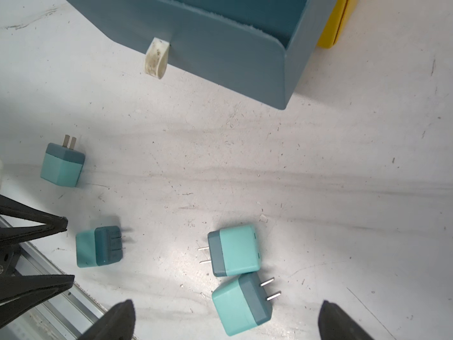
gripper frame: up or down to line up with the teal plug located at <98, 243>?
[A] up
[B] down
B
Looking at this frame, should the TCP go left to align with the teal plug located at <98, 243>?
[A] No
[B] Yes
B
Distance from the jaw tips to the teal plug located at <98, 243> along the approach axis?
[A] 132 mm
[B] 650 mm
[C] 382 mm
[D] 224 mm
A
